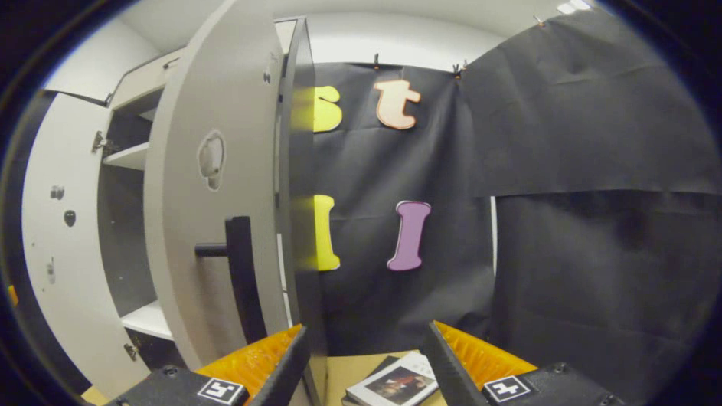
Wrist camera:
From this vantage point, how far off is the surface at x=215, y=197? 6.4 in
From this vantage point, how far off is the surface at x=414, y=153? 37.1 in
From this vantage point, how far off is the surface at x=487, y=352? 3.4 in
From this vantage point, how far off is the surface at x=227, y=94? 6.8 in
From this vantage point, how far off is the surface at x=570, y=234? 18.6 in
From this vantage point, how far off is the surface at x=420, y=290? 36.2 in
